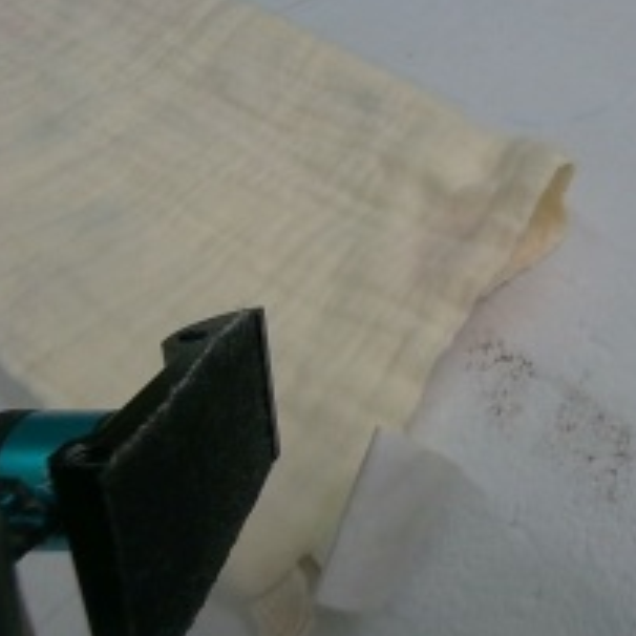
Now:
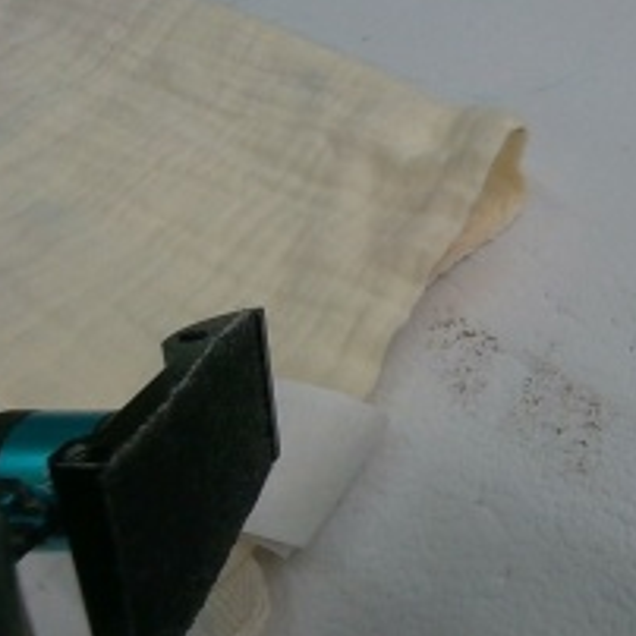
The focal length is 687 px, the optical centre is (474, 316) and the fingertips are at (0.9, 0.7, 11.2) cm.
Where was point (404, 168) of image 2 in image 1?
[453, 196]
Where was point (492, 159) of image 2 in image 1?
[540, 193]
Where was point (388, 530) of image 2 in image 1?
[427, 547]
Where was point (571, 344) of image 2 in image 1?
[604, 374]
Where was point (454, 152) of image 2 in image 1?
[503, 184]
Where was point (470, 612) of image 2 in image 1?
[503, 630]
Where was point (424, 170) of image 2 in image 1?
[473, 200]
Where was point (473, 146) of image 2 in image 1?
[522, 179]
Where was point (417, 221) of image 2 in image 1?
[464, 249]
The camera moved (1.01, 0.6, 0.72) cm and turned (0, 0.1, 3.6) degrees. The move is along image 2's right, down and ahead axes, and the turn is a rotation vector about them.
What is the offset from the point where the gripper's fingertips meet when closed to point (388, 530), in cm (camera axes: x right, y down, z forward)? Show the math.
In image 1: (427, 547)
Lens distortion: small
Without the rotation = (427, 547) rotated by (0, -0.1, -3.6) degrees = (440, 550)
Shift in x = 440 − 388 = 52 px
Pixels from centre = 440 − 474 = -34 px
Depth = (focal length × move right − pixels from centre × move ahead) ÷ shift = (687 × 1.01 − (-34) × 0.72) ÷ 52 = (693.87 − (-24.48)) ÷ 52 = 718.35 ÷ 52 = 13.8 cm
Right of the camera = (x − centre x) × depth ÷ focal length = (388 − 474) × 13.8 ÷ 687 = -1.7 cm
Down from the camera = (y − centre y) × depth ÷ focal length = (530 − 316) × 13.8 ÷ 687 = 4.3 cm
From the fingertips = (right, down, depth) − fingertips = (-1.7, 4.3, 13.8) − (0.9, 0.7, 11.2) = (-2.6, 3.6, 2.6) cm
Between the fingers? no
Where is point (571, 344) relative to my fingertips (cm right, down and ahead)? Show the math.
In image 1: (604, 374)
Lens distortion: small
Without the rotation = (604, 374) rotated by (0, -0.1, -3.6) degrees = (606, 366)
Shift in x = 606 − 571 = 35 px
Pixels from centre = 606 − 474 = 132 px
Depth = (focal length × move right − pixels from centre × move ahead) ÷ shift = (687 × 1.01 − 132 × 0.72) ÷ 35 = (693.87 − 95.04) ÷ 35 = 598.83 ÷ 35 = 17.1 cm
Right of the camera = (x − centre x) × depth ÷ focal length = (571 − 474) × 17.1 ÷ 687 = 2.4 cm
Down from the camera = (y − centre y) × depth ÷ focal length = (344 − 316) × 17.1 ÷ 687 = 0.7 cm
From the fingertips = (right, down, depth) − fingertips = (2.4, 0.7, 17.1) − (0.9, 0.7, 11.2) = (1.5, 0.0, 5.9) cm
Between the fingers? no
